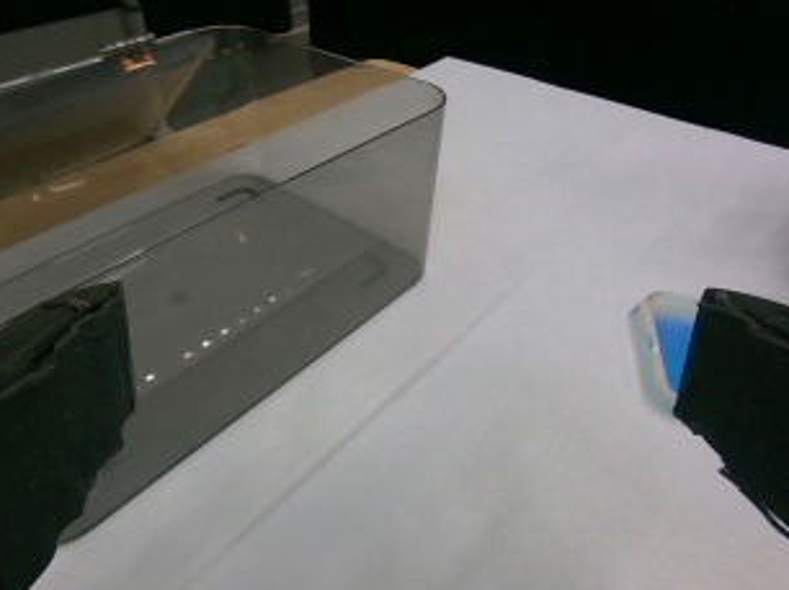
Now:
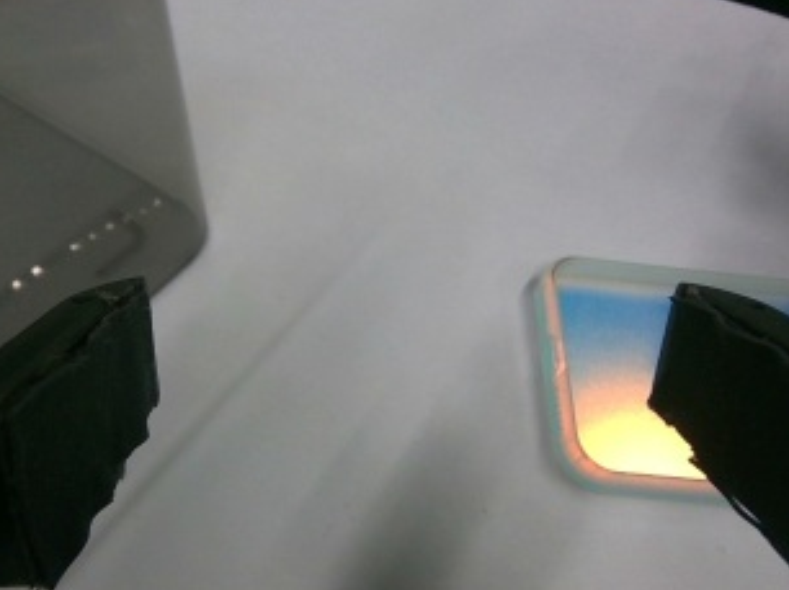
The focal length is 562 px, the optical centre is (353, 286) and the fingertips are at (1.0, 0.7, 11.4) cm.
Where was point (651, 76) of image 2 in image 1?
[722, 196]
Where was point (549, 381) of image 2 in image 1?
[647, 358]
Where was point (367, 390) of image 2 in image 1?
[528, 358]
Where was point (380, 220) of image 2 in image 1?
[531, 271]
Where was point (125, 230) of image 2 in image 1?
[374, 263]
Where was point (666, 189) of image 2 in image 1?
[732, 264]
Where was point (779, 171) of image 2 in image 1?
out of view
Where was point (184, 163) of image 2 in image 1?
[420, 231]
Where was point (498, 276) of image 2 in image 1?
[612, 306]
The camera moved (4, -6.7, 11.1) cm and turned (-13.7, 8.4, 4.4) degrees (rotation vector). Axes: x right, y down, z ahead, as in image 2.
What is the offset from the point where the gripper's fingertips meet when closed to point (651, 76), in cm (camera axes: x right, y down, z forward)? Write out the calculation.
In image 1: (722, 196)
Lens distortion: small
Without the rotation = (722, 196) rotated by (13.7, -8.4, -4.4) degrees = (622, 38)
Disparity in y = 38 - 76 = -38 px
Pixels from centre = 38 - 286 = -248 px
Depth = (focal length * move down - pixels from centre * move ahead) / disparity = (562 * (-6.7) - (-248) * 11.1) / (-38) = (-3765.4 - (-2752.8)) / (-38) = -1012.6 / (-38) = 26.6 cm
Right of the camera: about 14.2 cm
Down from the camera: about -10.1 cm
Offset = (right, down, depth) - fingertips = (14.2, -10.1, 26.6) - (1.0, 0.7, 11.4) = (13.2, -10.8, 15.2) cm
Between the fingers? no
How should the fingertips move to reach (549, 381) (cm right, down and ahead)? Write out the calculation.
In image 1: (647, 358)
Lens distortion: small
Without the rotation = (647, 358) rotated by (13.7, -8.4, -4.4) degrees = (549, 204)
Disparity in y = 204 - 381 = -177 px
Pixels from centre = 204 - 286 = -82 px
Depth = (focal length * move down - pixels from centre * move ahead) / disparity = (562 * (-6.7) - (-82) * 11.1) / (-177) = (-3765.4 - (-910.2)) / (-177) = -2855.2 / (-177) = 16.1 cm
Right of the camera = (x - centre x) * depth / focal length = (549 - 353) * 16.1 / 562 = 5.6 cm
Down from the camera = (y - centre y) * depth / focal length = (381 - 286) * 16.1 / 562 = 2.7 cm
Offset = (right, down, depth) - fingertips = (5.6, 2.7, 16.1) - (1.0, 0.7, 11.4) = (4.6, 2.0, 4.7) cm
Between the fingers? no
